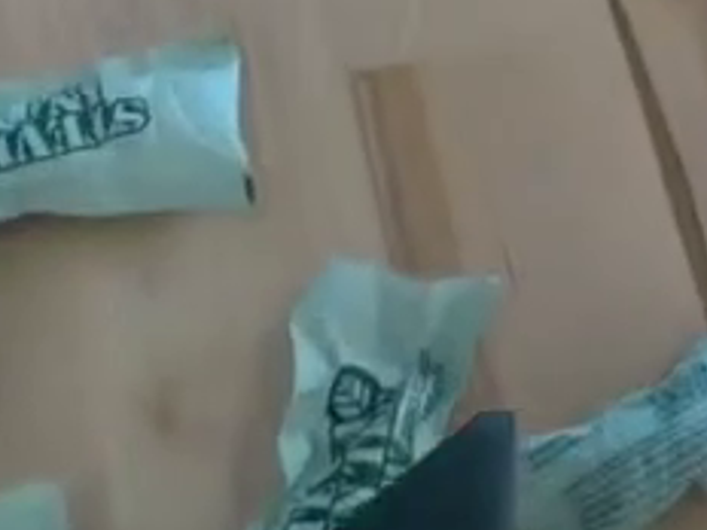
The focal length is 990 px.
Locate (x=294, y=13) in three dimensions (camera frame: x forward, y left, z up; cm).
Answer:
(16.2, 0.8, 3.9)

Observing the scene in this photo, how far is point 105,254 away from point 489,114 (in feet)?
0.196

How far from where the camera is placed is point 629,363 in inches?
5.48

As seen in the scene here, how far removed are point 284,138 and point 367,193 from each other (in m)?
0.015

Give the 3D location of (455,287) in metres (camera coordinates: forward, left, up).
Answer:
(0.140, -0.015, -0.003)

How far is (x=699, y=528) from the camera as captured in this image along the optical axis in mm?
131

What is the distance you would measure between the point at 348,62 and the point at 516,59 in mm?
26

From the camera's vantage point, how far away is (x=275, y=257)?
0.493ft

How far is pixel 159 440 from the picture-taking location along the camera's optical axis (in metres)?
0.144

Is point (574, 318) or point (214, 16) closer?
point (574, 318)

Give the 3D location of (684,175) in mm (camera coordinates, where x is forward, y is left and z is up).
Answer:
(147, -51, 14)

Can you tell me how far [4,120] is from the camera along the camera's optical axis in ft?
0.495

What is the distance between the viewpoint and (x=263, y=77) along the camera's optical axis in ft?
0.523

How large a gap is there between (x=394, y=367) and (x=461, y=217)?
0.088 ft

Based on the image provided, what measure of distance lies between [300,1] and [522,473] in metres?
0.082

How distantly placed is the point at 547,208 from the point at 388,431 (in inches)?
1.65

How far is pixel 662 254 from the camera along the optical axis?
14.4 centimetres

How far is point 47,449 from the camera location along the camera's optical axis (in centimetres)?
14.5

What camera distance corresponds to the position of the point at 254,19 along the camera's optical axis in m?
0.163

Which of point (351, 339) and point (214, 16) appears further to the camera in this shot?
point (214, 16)
